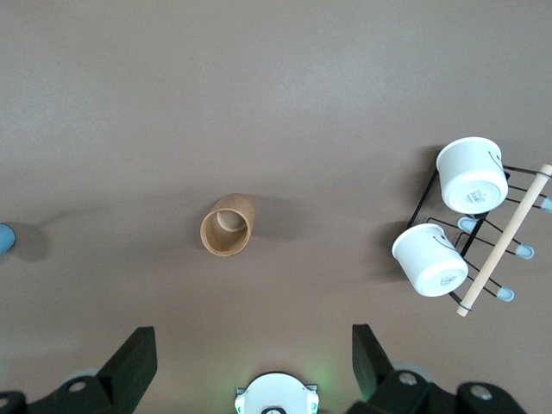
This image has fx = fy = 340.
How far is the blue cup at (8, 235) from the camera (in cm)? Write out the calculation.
True size ≈ 5.5 cm
Endpoints: (8, 224), (8, 251)
Size in the image = 251 − 224 = 27 px
Depth = focal length × true size / size in the image = 340 × 5.5 / 27 = 69.3 cm
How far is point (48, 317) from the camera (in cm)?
71.7
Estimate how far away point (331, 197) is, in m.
0.64
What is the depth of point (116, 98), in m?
0.60
